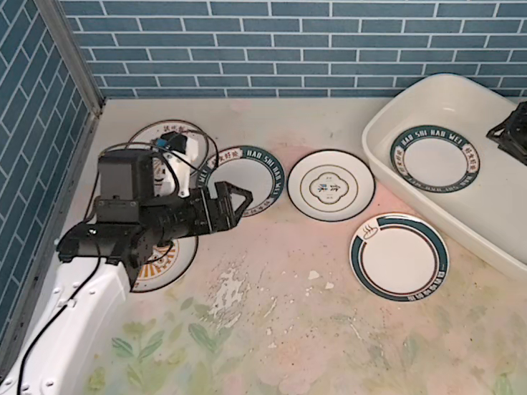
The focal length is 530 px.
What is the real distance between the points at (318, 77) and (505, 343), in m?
0.677
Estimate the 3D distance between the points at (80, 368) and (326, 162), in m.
0.697
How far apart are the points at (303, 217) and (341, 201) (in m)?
0.083
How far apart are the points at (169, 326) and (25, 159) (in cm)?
42.3
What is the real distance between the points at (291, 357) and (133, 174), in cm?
42.9
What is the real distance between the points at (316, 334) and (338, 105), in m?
0.537
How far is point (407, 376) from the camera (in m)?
0.848
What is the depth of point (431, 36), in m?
1.138
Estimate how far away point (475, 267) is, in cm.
96.5
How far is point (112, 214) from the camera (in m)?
0.616
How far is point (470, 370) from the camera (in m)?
0.853
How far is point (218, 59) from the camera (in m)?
1.188
